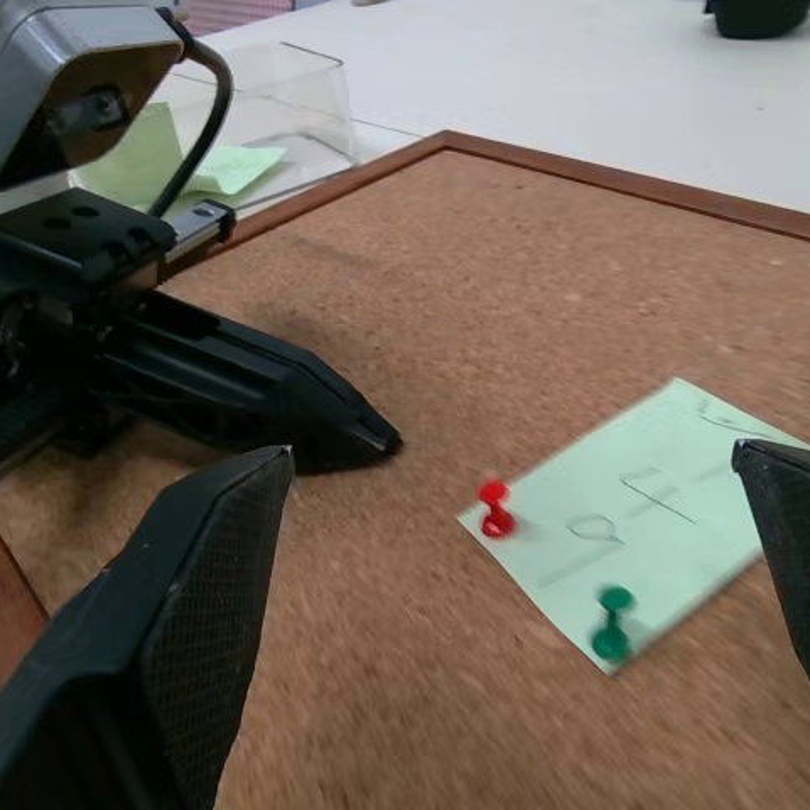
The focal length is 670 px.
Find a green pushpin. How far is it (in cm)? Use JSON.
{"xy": [616, 599], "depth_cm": 13.4}
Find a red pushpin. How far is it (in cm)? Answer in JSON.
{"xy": [496, 523], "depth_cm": 15.2}
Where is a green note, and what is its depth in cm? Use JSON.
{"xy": [638, 510], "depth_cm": 15.5}
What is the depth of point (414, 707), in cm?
12.5
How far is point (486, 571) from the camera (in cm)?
14.7
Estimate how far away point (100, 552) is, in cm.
16.2
